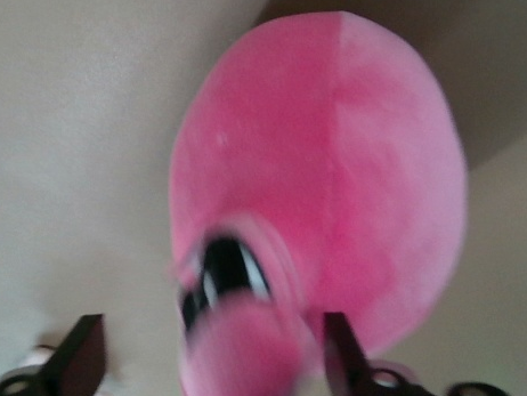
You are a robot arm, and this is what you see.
Question: how much do i slide the jaws over and up or down so they're lined up on the pink toy located at [317, 174]
Answer in a sentence.
Answer: In the plane perpendicular to the gripper's axis, the tool must move to align with the pink toy located at [317, 174] by 3.8 cm right and 5.7 cm up.

